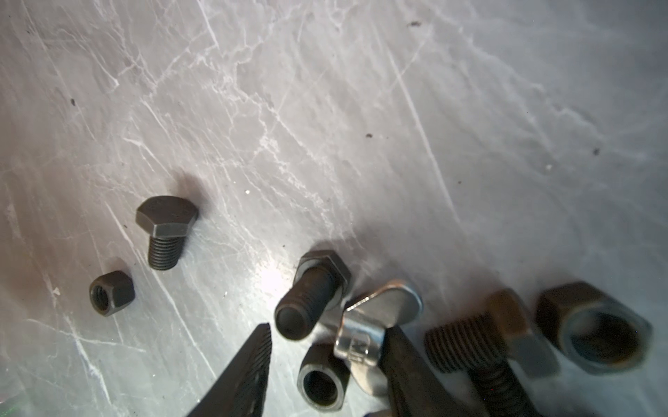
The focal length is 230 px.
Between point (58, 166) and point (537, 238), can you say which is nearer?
point (537, 238)

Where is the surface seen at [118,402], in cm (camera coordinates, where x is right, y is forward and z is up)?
(-14.5, 16.2, -13.0)

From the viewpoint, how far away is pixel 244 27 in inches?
4.05

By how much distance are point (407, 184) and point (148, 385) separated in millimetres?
195

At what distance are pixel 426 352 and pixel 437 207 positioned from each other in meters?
0.049

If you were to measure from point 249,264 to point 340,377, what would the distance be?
61mm

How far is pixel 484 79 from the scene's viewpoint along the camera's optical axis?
0.078 metres

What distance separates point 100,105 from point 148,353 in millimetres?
143

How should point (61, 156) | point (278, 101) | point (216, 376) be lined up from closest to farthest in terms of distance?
1. point (278, 101)
2. point (216, 376)
3. point (61, 156)

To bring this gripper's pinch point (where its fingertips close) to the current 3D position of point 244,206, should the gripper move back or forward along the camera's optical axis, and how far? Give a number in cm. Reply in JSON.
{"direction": "forward", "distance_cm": 1.8}

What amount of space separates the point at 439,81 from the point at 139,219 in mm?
133

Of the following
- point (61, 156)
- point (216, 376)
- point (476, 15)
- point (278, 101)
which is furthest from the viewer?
point (61, 156)

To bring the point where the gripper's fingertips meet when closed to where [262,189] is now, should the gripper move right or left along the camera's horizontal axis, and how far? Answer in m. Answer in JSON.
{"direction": "left", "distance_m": 0.029}

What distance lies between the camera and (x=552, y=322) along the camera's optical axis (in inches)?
2.84

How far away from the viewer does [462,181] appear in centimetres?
8.3

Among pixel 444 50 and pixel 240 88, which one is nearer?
pixel 444 50

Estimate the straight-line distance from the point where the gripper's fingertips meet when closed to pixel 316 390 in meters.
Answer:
0.027

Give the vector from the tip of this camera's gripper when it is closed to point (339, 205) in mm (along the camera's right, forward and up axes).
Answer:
(6, 4, 49)

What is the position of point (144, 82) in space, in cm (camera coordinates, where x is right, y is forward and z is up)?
(-9.6, 12.4, 5.9)

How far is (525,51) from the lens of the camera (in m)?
0.074

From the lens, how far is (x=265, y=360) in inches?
3.47

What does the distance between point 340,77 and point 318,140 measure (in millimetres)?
25

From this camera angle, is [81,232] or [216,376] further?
[81,232]

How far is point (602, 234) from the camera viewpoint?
73 millimetres

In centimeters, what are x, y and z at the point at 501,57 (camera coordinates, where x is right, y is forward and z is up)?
(5.7, 7.6, 4.4)

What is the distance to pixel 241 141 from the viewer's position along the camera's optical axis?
4.30 inches

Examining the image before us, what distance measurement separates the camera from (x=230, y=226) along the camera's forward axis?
0.116m
